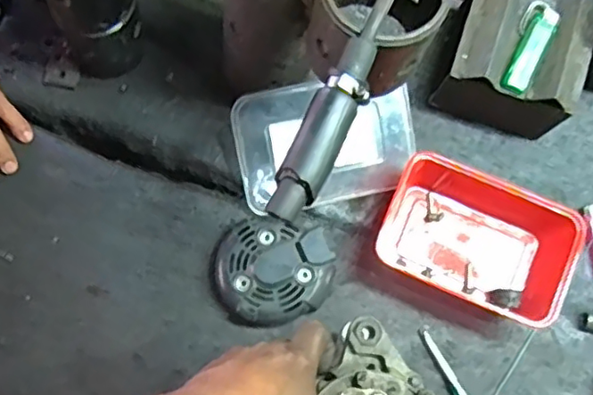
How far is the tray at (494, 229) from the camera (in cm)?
57.9
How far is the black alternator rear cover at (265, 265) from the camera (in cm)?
58.8
